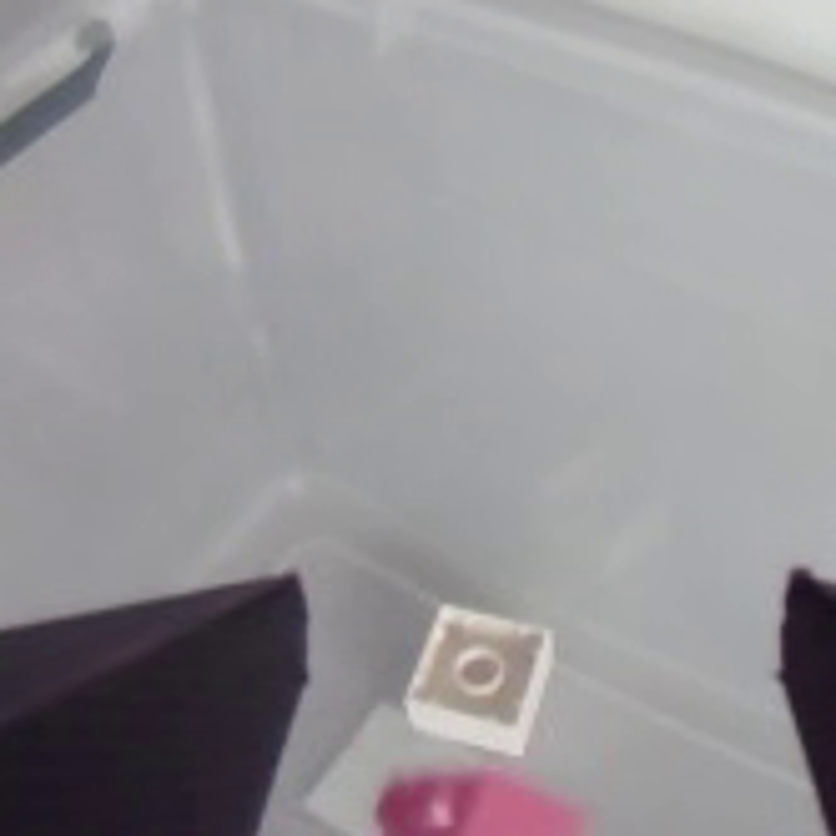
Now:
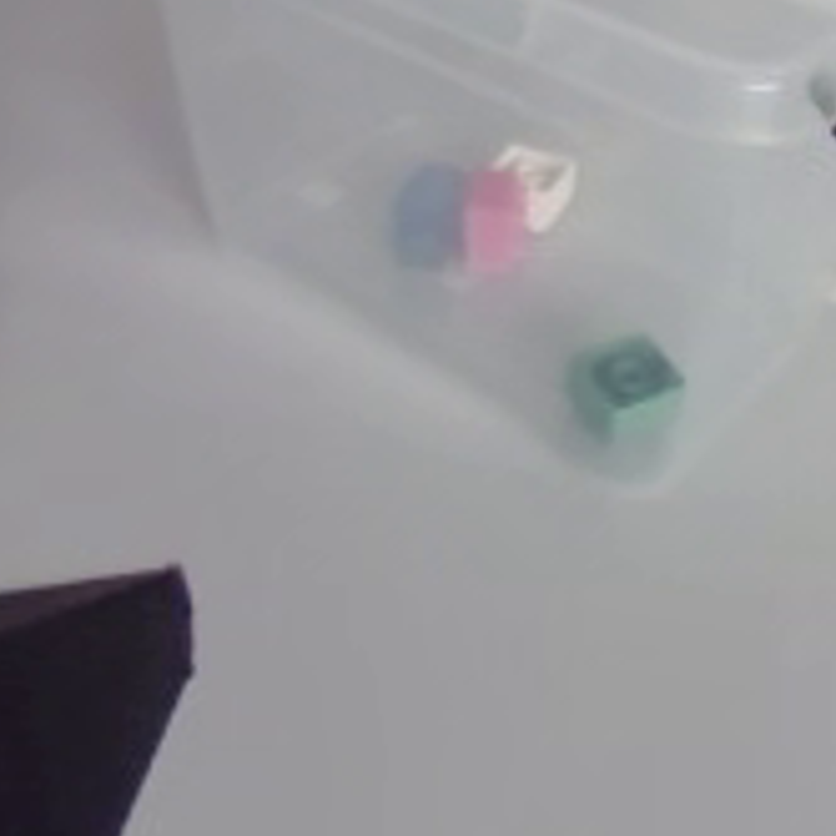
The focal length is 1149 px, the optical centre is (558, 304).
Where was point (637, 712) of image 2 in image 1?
out of view
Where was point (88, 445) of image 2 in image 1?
out of view
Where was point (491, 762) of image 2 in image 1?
out of view
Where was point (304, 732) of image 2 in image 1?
out of view
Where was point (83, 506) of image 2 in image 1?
out of view
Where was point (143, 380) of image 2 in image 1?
out of view
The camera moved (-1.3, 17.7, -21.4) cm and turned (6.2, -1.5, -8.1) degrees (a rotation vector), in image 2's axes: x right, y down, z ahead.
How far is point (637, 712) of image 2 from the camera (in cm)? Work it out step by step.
Match in image 1: out of view, so can't triangulate
Estimated depth ≈ 32.7 cm
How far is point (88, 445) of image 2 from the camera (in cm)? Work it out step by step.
Match in image 1: out of view, so can't triangulate
Estimated depth ≈ 38.9 cm
